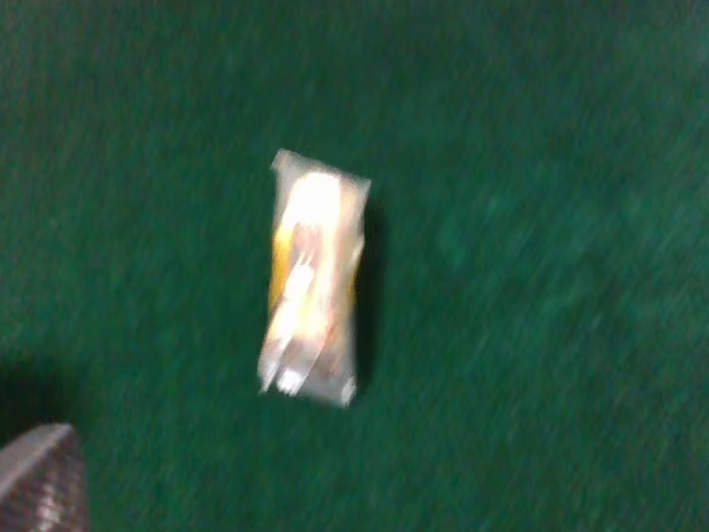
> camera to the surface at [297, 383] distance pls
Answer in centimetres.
42.4 centimetres
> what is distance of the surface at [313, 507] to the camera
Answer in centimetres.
40.9 centimetres
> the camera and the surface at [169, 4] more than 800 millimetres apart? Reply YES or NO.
NO
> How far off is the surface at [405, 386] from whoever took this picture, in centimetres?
43.8 centimetres
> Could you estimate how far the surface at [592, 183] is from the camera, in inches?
19.5 inches
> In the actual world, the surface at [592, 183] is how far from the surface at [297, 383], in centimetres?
21.2 centimetres
